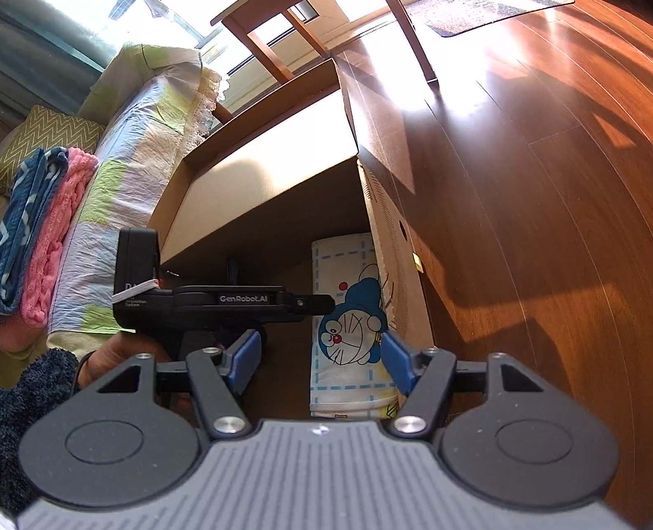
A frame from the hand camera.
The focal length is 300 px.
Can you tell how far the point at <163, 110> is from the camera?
Roughly 0.65 metres.
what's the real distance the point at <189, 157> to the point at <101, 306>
Roughly 0.30 metres.
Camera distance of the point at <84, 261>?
Roughly 0.41 metres.
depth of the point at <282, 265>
Roughly 0.39 metres.
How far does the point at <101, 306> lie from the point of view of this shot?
Roughly 0.41 metres.
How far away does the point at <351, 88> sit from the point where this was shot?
Roughly 0.79 metres.
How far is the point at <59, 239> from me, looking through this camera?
Roughly 0.42 metres.
